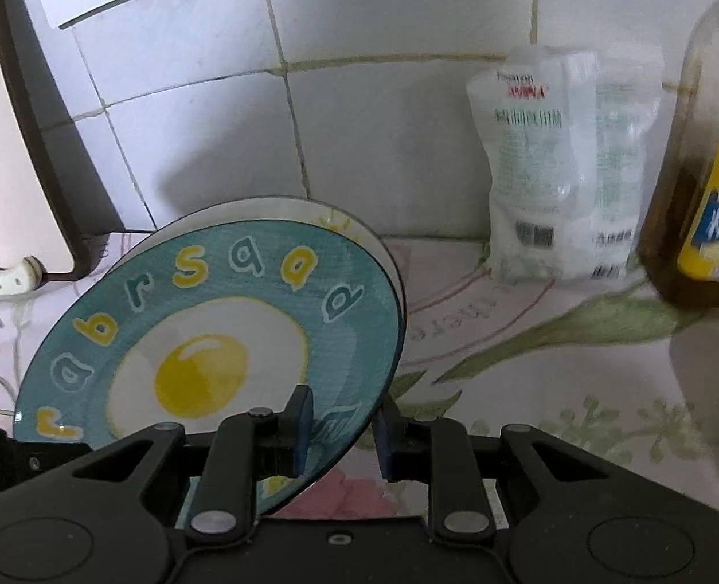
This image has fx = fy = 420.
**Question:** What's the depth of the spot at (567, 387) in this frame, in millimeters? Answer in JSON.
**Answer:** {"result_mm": 210}

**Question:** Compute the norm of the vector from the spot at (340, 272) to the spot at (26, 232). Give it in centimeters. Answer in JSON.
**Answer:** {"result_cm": 31.2}

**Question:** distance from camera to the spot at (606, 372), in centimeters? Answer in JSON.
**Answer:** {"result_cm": 21.3}

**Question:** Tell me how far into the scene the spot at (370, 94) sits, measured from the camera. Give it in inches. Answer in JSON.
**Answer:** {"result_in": 9.5}

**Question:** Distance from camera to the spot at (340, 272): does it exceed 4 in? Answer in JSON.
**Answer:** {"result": true}

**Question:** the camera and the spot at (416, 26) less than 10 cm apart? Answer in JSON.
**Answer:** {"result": false}

